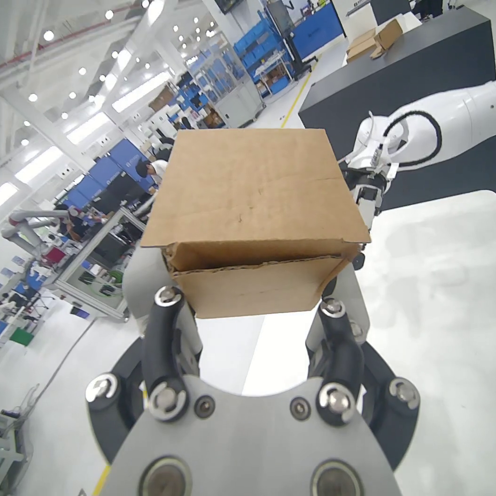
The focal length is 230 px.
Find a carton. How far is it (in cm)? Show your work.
Location: (249, 201)
Edge pixels: (146, 226), (363, 218)
Span in the image = sqrt((363 - 146)**2 + (226 - 218)**2) = 217 px
True span ~ 8.5 cm
Distance from the camera = focal length * true span / span in the image = 230 * 8.5 / 217 = 9.0 cm
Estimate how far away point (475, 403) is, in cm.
32.4
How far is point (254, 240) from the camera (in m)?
0.08
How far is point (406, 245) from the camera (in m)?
0.57
